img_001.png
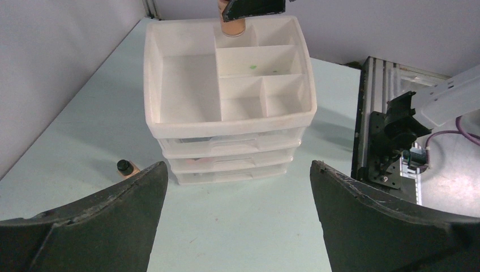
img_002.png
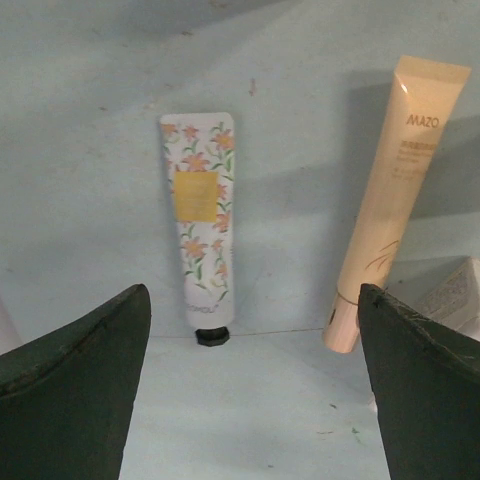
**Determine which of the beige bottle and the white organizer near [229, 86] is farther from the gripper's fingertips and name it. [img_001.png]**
The beige bottle

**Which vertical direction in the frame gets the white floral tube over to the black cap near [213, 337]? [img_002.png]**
Down

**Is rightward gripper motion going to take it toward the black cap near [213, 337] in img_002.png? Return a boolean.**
False

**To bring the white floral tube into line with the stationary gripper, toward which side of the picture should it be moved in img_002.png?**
Right

